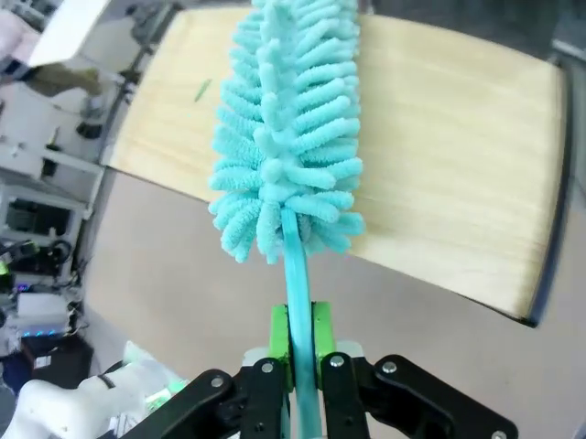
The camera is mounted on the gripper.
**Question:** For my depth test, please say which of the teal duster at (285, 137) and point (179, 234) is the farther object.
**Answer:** point (179, 234)

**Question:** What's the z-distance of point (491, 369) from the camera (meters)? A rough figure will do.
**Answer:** 0.45 m

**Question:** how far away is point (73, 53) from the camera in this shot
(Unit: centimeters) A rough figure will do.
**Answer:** 101 cm

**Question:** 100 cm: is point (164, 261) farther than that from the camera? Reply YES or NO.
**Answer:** NO

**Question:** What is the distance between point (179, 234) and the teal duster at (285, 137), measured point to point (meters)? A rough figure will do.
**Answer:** 0.59 m

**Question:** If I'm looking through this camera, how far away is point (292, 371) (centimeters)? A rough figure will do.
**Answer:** 12 cm

